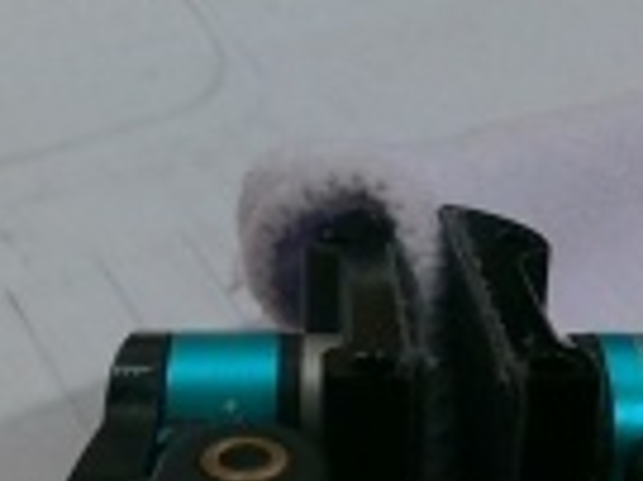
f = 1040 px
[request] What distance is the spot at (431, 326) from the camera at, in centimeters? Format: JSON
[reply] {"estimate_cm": 10}
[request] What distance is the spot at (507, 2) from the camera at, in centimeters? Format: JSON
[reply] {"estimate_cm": 32}
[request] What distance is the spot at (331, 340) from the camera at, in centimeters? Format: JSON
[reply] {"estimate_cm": 9}
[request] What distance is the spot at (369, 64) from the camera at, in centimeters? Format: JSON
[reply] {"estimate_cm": 28}
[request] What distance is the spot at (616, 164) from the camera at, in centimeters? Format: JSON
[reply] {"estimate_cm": 18}
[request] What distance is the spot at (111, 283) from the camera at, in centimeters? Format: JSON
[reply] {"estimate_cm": 20}
